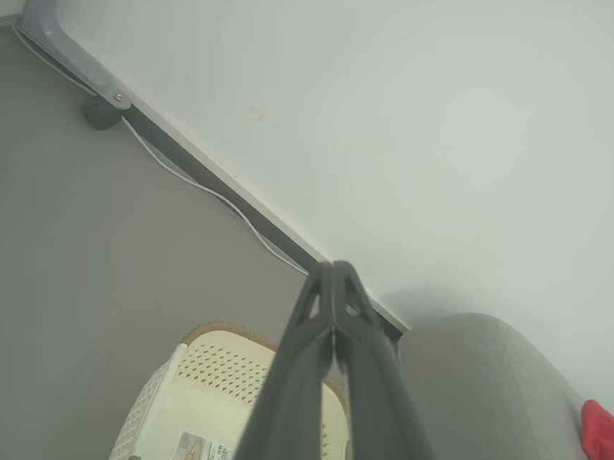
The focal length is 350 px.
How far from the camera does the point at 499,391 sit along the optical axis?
540 millimetres

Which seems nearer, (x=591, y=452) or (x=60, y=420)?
(x=60, y=420)

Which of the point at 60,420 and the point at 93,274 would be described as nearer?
the point at 60,420

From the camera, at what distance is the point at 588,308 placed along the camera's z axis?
2.517ft

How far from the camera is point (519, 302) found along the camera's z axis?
0.807 metres

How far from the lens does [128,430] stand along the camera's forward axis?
13.97 inches

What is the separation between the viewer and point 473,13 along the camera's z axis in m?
0.502

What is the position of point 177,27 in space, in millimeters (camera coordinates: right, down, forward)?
(-218, -344, 615)

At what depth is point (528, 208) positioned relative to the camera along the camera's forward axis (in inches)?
25.96

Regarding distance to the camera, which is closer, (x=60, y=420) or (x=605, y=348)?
(x=60, y=420)

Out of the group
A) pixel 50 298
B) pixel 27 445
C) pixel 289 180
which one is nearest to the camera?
pixel 27 445

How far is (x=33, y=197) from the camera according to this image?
53.2cm

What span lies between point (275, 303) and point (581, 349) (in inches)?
33.13

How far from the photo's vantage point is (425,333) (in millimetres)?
739

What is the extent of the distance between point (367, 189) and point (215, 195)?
333 millimetres

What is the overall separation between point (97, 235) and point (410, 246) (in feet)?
1.984

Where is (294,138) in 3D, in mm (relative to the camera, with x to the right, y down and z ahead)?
(-21, -177, 689)

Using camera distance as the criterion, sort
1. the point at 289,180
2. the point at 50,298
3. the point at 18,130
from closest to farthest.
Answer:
the point at 50,298 → the point at 18,130 → the point at 289,180

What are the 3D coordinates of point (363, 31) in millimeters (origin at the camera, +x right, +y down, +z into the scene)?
(90, -316, 554)

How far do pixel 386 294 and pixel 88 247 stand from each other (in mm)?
652

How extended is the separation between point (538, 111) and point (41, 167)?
0.807 metres

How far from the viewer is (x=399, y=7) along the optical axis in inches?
20.55

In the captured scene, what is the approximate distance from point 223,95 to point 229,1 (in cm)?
15.4
